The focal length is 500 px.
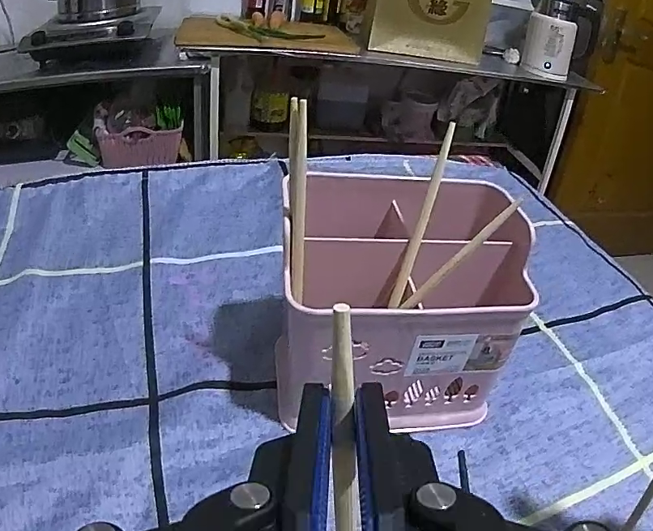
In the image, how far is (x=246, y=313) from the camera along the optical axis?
397mm

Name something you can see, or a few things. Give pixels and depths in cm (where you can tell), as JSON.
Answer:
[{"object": "pink divided utensil basket", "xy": [391, 343], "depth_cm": 27.3}, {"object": "metal counter", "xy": [7, 76], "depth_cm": 96.6}, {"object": "upright chopstick", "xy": [341, 351]}]

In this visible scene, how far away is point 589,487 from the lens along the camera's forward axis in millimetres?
286

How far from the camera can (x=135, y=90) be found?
1.12 m

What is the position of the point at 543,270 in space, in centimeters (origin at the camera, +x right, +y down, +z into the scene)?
(22.7, 0.5, 48.9)

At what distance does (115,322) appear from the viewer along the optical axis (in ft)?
1.22

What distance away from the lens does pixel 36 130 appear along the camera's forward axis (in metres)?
1.14

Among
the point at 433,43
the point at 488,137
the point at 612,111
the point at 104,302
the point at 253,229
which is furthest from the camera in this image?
the point at 488,137

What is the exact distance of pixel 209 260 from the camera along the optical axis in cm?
45.0

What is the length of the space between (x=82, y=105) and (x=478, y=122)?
4.129 ft

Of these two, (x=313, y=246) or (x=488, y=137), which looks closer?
(x=313, y=246)

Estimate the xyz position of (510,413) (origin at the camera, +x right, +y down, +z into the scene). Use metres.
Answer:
(0.134, 0.108, 0.336)

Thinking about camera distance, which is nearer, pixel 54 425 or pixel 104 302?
pixel 54 425

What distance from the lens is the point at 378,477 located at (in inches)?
3.32

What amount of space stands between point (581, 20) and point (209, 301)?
51.75 inches

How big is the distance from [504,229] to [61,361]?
329mm

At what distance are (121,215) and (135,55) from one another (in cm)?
77.6

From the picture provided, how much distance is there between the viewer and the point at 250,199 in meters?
0.54
